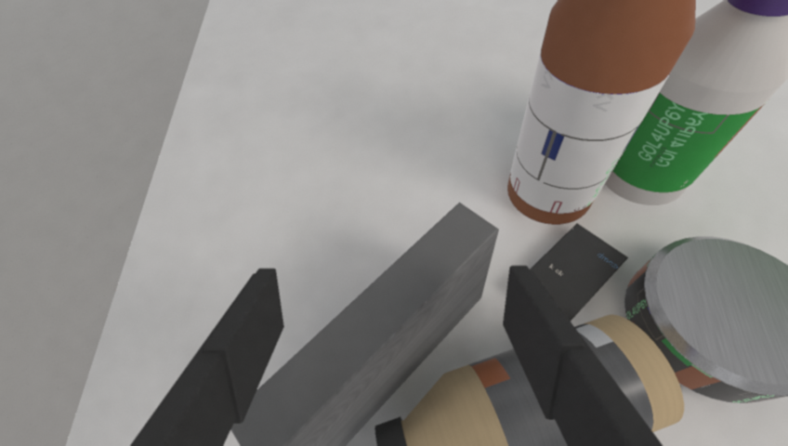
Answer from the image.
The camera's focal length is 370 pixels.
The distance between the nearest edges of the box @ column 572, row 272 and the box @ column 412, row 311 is 2cm.
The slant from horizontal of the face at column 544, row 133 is 90 deg.
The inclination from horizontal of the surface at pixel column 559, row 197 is 90 deg.
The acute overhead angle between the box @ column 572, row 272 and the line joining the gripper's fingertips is 40 deg.
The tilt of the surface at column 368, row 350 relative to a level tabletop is 1 deg.
